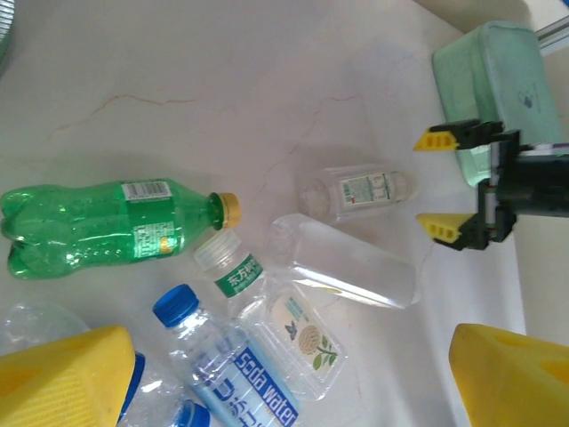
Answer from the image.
If you stood opposite the camera facing the lens, which side is the green bottle at pixel <64, 230> on, right or left?
(1) right
(2) left

1

To approach the blue-capped bottle at pixel <216, 356> from its side facing toward the gripper, should you come in from the left or right, in the camera's view?
(1) right
(2) left

1

Reading the photo as a north-up map, which of the blue-capped bottle at pixel <216, 356> or the green bottle at pixel <64, 230> would you reach first when walking in from its northern edge?
(1) the blue-capped bottle
(2) the green bottle

2

Suppose the blue-capped bottle at pixel <216, 356> was the goal and the gripper had been traveling to the right as the camera sees it. Has it stopped short or overshot?
(1) overshot
(2) stopped short

1

In standard image coordinates, where y grows downward, which of the blue-capped bottle at pixel <216, 356> or the green bottle at pixel <64, 230> has the larger y value?
(1) the blue-capped bottle
(2) the green bottle

1

